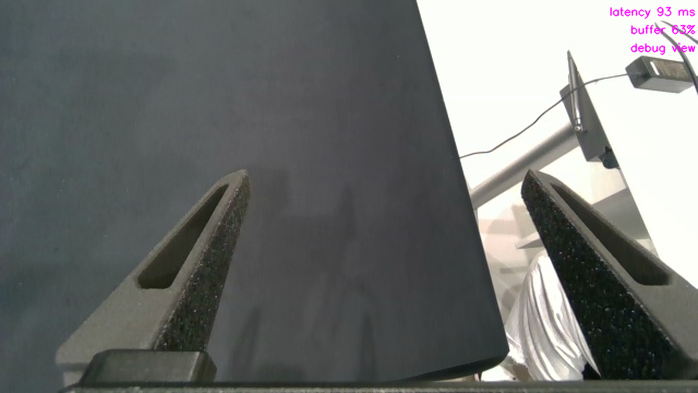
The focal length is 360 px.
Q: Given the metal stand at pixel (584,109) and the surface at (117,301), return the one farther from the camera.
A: The metal stand at pixel (584,109)
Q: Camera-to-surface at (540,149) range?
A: 86.2 cm
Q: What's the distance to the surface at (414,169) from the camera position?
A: 43.8 cm
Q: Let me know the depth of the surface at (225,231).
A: 10.1 cm
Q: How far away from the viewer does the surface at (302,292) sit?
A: 34.5 cm
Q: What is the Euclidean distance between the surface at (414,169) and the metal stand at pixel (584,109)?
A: 45.9 cm
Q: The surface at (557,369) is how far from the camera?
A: 73.0 cm
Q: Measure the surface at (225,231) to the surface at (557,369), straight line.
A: 85.5 cm
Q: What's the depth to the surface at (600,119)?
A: 63.6 cm
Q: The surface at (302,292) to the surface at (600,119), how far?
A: 62.0 cm
